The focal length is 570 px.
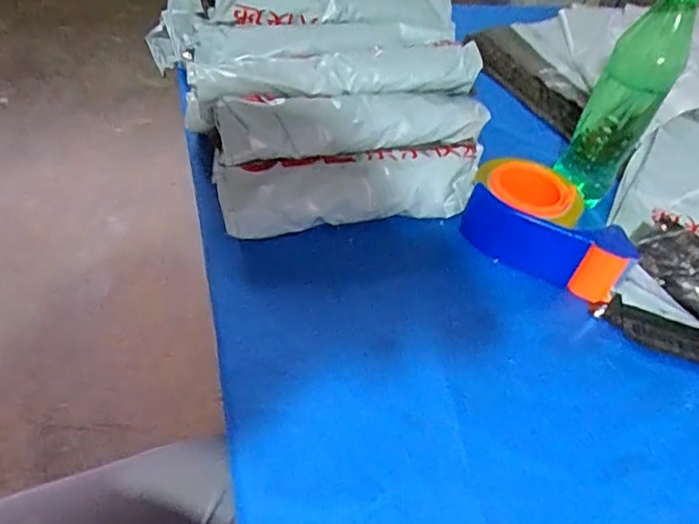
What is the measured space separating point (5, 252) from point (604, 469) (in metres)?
1.448

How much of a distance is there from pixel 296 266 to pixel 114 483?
0.781 feet

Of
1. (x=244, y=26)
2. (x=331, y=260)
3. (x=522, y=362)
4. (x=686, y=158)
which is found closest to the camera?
(x=522, y=362)

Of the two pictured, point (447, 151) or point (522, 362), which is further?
point (447, 151)

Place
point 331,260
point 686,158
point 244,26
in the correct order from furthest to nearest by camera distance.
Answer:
point 686,158 → point 244,26 → point 331,260

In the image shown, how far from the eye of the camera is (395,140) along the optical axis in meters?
0.535

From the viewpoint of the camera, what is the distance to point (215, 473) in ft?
1.648

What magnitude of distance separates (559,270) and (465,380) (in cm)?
14.7

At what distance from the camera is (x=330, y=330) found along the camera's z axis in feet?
1.502

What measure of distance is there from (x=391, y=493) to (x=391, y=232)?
0.773ft

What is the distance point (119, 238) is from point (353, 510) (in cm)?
123.0

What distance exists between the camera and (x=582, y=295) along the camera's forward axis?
512mm

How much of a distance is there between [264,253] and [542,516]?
300mm

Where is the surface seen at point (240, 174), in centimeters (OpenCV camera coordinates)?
(-9.6, -7.8, 50.2)

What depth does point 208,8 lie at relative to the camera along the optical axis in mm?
602

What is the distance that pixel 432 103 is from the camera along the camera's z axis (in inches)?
21.69

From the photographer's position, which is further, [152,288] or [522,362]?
[152,288]

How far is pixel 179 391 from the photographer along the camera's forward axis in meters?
1.094

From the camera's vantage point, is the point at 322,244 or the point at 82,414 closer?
the point at 322,244

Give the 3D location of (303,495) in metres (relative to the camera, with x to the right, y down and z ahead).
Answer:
(-0.030, 0.152, 0.368)

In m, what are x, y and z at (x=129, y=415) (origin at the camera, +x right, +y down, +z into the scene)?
(-0.406, 0.284, 1.047)

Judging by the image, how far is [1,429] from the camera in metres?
0.998

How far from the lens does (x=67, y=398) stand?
3.459ft
